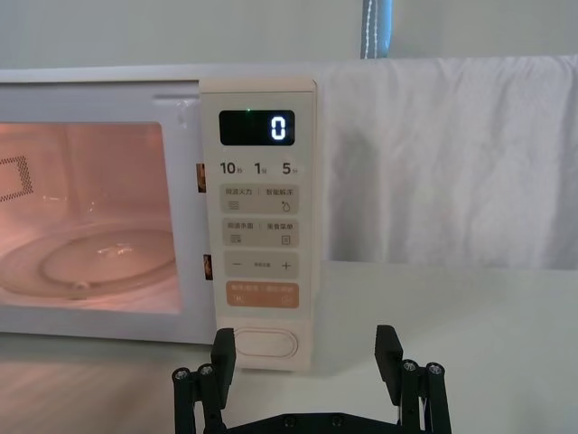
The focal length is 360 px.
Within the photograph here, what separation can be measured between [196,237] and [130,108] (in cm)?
10.5

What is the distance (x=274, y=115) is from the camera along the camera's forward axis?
0.244 meters

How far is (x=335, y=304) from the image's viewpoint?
43.6 cm

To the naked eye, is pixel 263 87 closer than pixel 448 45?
Yes

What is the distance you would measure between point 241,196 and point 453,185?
0.456 meters

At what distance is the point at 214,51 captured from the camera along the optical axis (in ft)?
2.531

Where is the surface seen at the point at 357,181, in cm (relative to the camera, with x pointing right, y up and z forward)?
(11.8, 6.5, 60.9)

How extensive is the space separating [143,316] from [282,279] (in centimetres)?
15.1

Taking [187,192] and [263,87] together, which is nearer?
[263,87]

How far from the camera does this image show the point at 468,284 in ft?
1.587

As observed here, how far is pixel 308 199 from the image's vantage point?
26.1 cm

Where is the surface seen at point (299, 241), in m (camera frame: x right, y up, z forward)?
(0.008, -0.017, 0.271)

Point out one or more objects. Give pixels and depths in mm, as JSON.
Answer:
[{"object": "display", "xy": [256, 127], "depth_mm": 247}, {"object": "button", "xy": [265, 345], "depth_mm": 304}]

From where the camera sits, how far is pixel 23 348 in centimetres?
35.1

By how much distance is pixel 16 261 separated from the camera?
1.416 feet

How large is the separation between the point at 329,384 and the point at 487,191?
0.449 metres

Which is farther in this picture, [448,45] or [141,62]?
[141,62]

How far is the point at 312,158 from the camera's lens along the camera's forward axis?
0.252 metres
